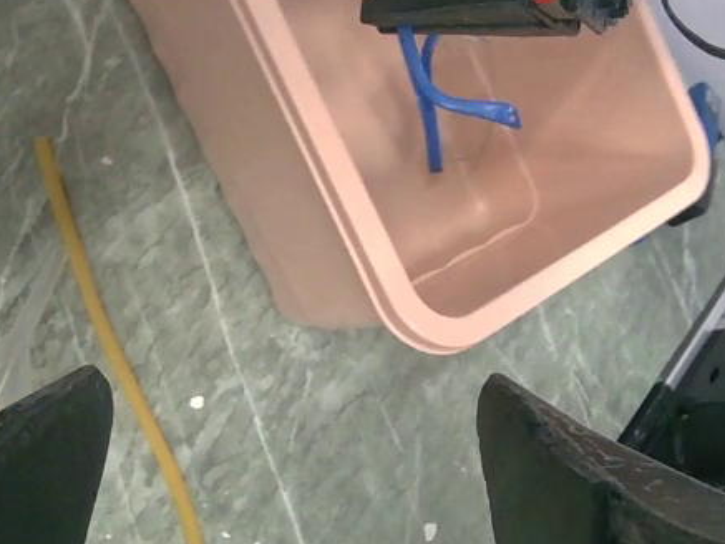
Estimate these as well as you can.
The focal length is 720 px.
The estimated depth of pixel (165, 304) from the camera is 361 millimetres.
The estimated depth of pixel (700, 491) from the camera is 90 millimetres.
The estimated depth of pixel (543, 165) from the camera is 436 millimetres.
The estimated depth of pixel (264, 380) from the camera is 381 millimetres.
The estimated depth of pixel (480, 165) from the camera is 464 millimetres.
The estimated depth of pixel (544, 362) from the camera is 485 millimetres.
